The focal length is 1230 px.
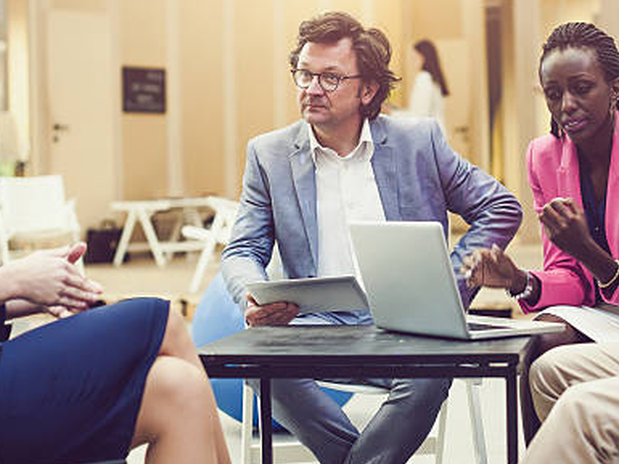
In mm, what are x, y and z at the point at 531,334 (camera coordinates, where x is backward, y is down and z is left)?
(-2492, 208, -449)

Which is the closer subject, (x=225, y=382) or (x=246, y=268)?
(x=246, y=268)

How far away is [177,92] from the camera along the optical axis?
42.5ft

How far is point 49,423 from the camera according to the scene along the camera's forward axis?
84.3 inches

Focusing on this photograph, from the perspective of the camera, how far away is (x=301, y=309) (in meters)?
2.79

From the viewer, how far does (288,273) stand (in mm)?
3326

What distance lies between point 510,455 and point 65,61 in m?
9.91

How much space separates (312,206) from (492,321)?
2.49 ft

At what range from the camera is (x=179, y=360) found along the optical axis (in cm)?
227

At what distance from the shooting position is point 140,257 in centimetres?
1260

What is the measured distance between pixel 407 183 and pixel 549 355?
2.65ft

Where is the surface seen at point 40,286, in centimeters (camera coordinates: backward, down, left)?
(-220, 10, 48)

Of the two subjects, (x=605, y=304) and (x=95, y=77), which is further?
(x=95, y=77)

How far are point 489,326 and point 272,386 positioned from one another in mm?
729

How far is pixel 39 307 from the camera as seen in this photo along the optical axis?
8.07 ft

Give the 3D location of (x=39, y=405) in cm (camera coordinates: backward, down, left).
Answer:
(-214, 30, 47)

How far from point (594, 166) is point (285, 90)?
37.0 feet

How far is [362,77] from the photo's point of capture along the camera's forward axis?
10.9 ft

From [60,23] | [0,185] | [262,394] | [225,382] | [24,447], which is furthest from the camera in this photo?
[60,23]

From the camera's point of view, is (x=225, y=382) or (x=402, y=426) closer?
(x=402, y=426)

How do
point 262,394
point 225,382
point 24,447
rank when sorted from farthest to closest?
point 225,382, point 262,394, point 24,447

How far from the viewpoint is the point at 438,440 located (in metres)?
3.72

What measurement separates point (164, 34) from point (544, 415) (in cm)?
1061
